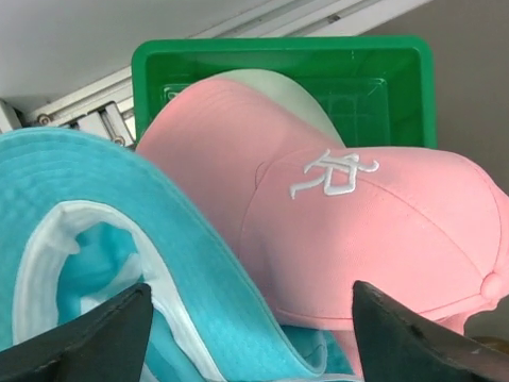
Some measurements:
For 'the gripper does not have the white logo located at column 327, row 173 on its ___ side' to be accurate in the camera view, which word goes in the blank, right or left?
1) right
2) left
2) left
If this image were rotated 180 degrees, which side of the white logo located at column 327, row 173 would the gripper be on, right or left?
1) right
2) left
1) right
